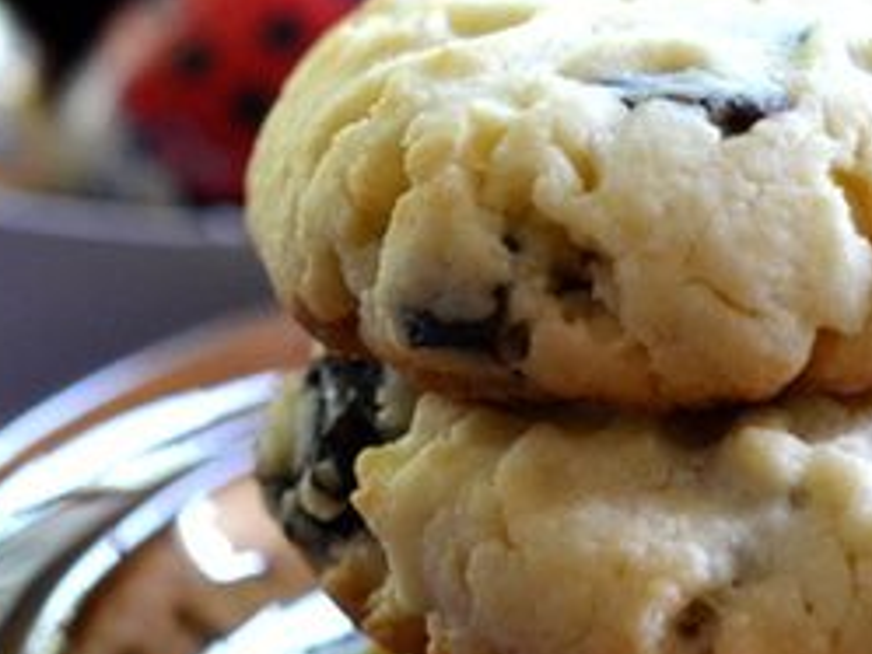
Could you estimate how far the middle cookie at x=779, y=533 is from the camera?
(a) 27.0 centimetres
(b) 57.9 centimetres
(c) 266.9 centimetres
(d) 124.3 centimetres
a
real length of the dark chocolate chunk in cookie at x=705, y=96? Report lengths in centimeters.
1.3 centimetres
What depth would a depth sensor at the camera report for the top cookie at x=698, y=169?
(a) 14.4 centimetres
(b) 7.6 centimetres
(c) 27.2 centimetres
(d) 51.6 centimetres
c
